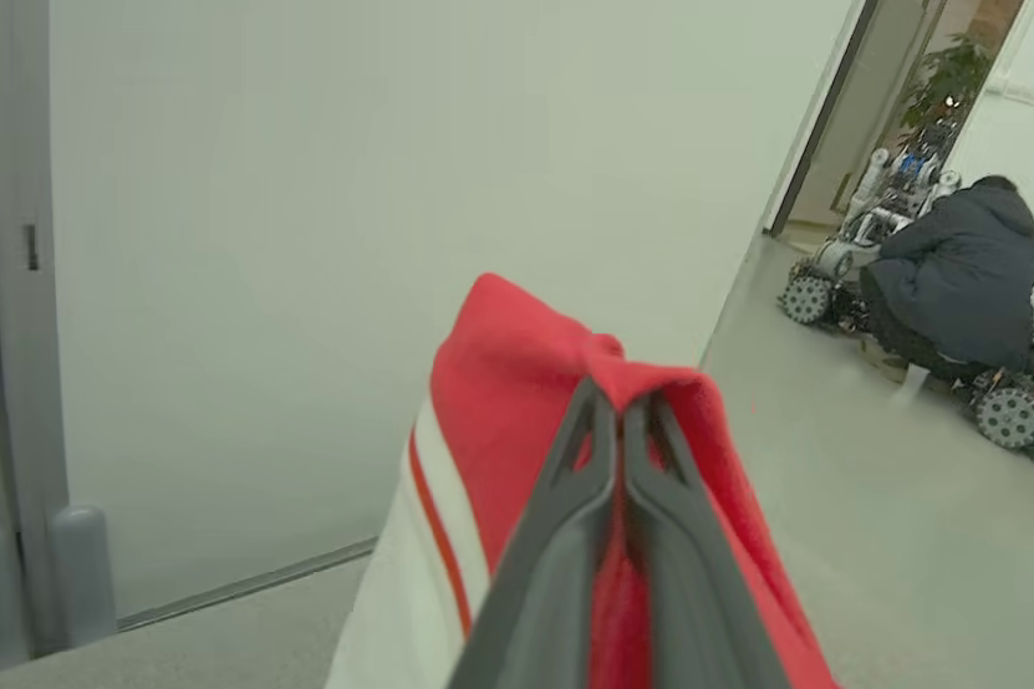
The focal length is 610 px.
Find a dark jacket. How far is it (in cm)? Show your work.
Position in the image: (959, 263)
Opposite edges: (943, 353), (970, 187)
Size in the image = √((970 − 943)² + (353 − 187)²) = 168 px
Physical size ≈ 65.3 cm
Depth = focal length × physical size / size in the image = 610 × 65.3 / 168 = 237.1 cm
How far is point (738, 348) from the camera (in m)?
2.33
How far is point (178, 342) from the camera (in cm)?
53.2
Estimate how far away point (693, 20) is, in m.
0.75
